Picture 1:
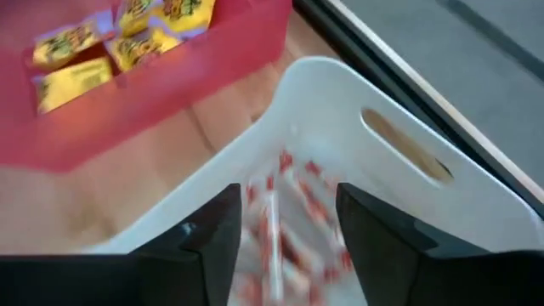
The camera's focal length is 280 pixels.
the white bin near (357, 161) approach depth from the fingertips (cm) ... 8.1
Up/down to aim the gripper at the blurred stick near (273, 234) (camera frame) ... down
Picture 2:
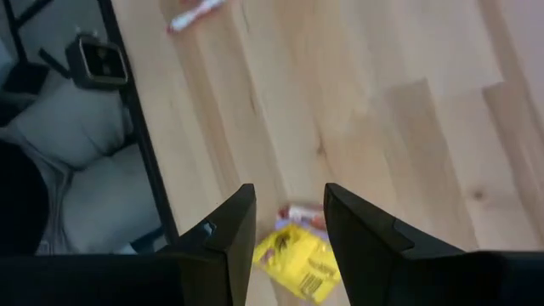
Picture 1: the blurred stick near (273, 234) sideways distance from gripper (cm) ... left 0.9
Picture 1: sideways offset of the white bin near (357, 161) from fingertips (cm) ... right 4.9
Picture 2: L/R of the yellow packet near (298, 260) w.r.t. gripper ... right
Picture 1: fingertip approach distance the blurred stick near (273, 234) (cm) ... 5.7
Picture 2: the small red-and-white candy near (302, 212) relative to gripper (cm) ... right 1.7, down 7.8, forward 11.2
